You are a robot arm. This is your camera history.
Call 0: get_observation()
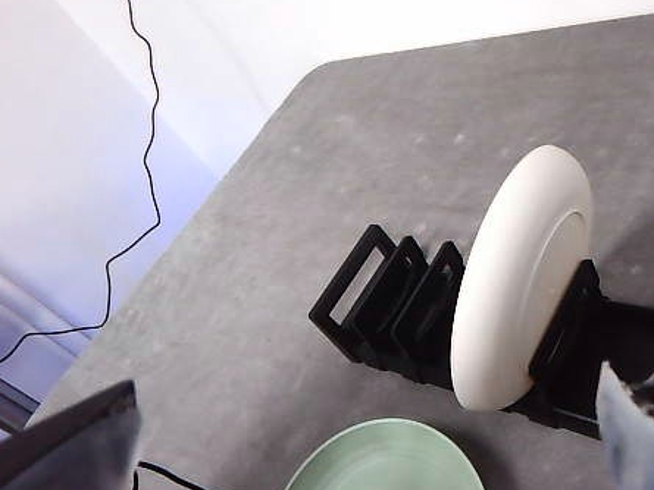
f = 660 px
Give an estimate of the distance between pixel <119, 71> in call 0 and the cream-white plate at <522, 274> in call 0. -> Somewhere around 1.307 m.
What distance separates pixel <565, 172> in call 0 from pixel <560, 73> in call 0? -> Looks like 0.415 m.
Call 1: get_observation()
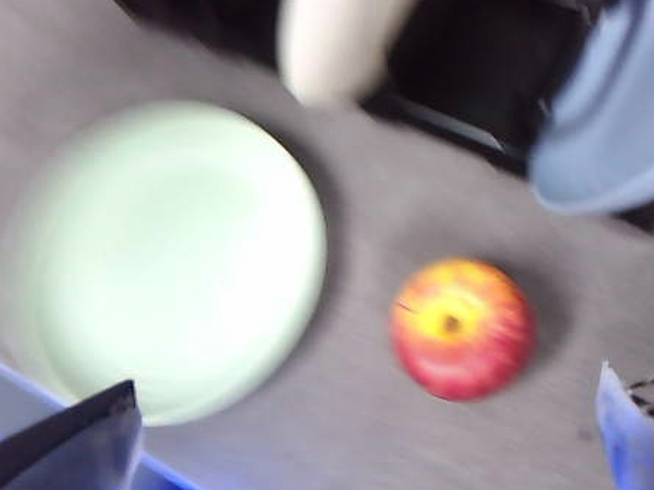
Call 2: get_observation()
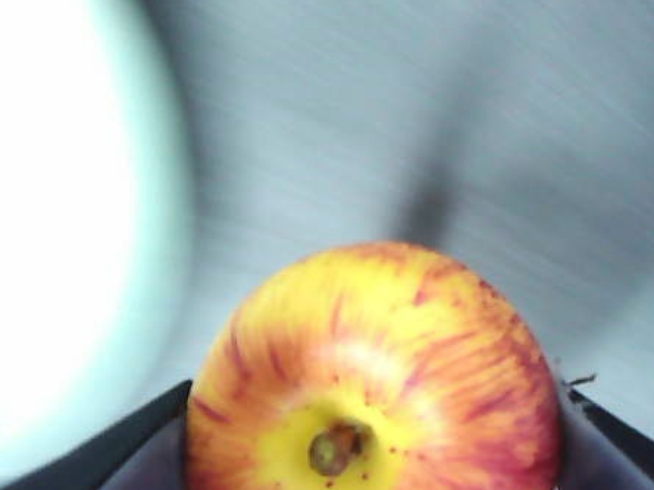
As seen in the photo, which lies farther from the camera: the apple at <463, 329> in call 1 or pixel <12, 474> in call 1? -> The apple at <463, 329> in call 1, by depth.
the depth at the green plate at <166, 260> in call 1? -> Around 0.433 m.
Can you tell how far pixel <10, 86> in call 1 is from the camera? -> Somewhere near 0.521 m.
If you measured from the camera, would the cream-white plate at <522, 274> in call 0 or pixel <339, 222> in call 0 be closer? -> The cream-white plate at <522, 274> in call 0.
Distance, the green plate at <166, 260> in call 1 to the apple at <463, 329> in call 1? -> About 0.207 m, straight-line.
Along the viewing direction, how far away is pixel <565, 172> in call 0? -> About 0.431 m from the camera.
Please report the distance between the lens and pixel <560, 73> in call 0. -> The camera is 0.793 m from pixel <560, 73> in call 0.
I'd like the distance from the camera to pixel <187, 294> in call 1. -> Somewhere near 0.421 m.
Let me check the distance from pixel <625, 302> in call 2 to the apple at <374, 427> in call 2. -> Around 0.112 m.
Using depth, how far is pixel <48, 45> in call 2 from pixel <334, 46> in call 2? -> About 0.080 m, straight-line.
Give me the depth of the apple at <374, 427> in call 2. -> About 0.107 m from the camera.
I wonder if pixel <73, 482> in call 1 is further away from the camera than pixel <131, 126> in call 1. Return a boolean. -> false
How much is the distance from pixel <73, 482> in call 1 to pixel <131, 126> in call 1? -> About 0.404 m, straight-line.
